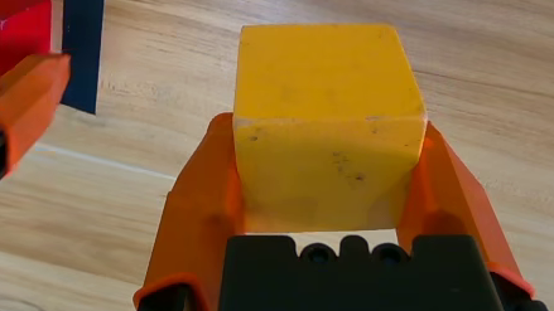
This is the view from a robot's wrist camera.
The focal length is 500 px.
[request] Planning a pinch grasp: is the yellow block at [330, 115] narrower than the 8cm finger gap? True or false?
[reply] true
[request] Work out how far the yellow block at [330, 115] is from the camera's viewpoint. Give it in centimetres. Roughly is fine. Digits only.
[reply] 11
